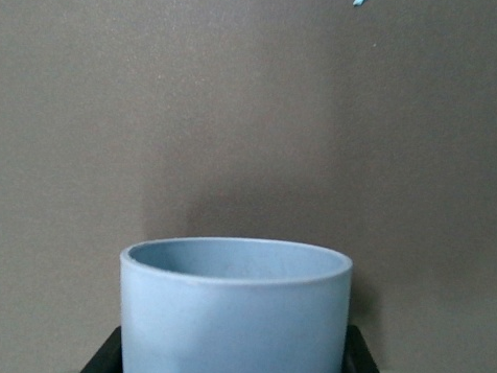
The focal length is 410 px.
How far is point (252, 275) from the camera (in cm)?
17.1
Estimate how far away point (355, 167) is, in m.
0.173
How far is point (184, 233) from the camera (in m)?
0.179
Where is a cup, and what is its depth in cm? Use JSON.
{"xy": [235, 322], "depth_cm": 11.0}
